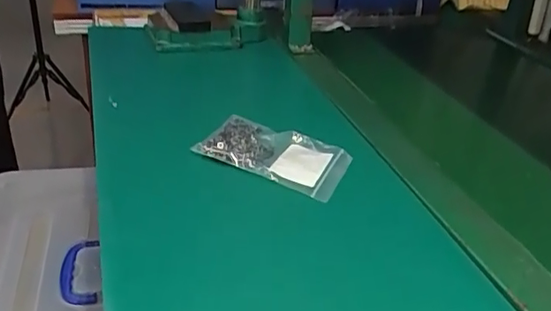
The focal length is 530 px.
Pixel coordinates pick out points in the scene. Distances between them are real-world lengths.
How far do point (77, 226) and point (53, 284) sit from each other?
5.40 inches

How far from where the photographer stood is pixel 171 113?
944mm

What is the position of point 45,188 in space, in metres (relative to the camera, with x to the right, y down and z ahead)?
(-0.463, 0.067, 1.065)

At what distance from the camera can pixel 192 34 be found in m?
0.793

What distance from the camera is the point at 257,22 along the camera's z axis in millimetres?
875

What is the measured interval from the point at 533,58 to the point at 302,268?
67.8 centimetres

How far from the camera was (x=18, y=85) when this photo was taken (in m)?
2.075

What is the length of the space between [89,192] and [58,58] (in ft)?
3.346

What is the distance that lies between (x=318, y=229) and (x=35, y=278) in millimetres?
559

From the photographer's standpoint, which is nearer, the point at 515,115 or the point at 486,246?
the point at 486,246

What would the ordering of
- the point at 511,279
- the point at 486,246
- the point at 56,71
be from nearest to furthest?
the point at 511,279
the point at 486,246
the point at 56,71

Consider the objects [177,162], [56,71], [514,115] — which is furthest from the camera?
[56,71]

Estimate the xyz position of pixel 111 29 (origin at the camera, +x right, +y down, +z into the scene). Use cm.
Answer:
(-28.6, -22.0, 92.4)

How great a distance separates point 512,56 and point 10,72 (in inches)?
74.01

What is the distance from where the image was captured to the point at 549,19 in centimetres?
97.9

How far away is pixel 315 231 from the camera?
1.934 feet

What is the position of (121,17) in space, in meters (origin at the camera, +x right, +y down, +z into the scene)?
(-0.266, -0.239, 0.915)

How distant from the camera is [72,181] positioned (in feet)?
3.510

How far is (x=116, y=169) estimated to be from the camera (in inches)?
42.90

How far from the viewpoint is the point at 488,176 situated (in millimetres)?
1044

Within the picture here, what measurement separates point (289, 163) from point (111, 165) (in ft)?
2.111

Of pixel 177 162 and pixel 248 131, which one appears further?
pixel 177 162
